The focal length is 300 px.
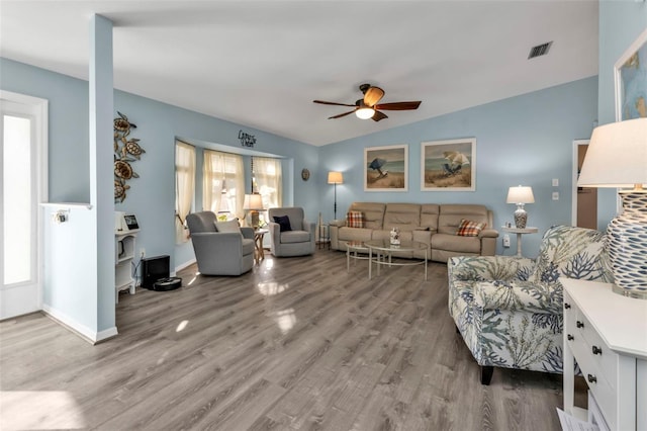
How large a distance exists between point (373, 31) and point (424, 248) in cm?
264

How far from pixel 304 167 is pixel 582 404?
605cm

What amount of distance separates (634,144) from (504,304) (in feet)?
3.19

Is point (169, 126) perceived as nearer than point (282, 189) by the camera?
Yes

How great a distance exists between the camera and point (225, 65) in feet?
10.3

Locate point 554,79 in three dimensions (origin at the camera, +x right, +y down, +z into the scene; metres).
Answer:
(3.49, -2.06, 4.52)

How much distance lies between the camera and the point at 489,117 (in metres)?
5.31

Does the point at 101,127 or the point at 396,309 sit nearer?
the point at 101,127

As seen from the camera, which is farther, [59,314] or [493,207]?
[493,207]

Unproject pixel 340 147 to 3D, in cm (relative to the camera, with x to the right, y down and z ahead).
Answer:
(39, -161, 705)

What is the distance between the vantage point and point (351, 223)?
625 cm

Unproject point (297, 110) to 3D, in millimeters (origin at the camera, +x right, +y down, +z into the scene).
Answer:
(-413, -1676, 4781)

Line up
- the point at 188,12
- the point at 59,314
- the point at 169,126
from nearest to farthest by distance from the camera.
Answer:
the point at 188,12, the point at 59,314, the point at 169,126

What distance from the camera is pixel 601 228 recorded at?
6.98ft

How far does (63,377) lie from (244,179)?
447 cm

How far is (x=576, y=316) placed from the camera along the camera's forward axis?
1310 millimetres

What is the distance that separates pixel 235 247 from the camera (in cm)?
416

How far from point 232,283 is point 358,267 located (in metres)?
1.97

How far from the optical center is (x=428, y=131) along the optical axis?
5914mm

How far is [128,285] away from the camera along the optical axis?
340 centimetres

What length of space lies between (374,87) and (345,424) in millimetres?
3385

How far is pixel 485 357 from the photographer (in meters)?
1.78

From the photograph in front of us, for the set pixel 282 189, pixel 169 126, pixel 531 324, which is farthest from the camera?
pixel 282 189
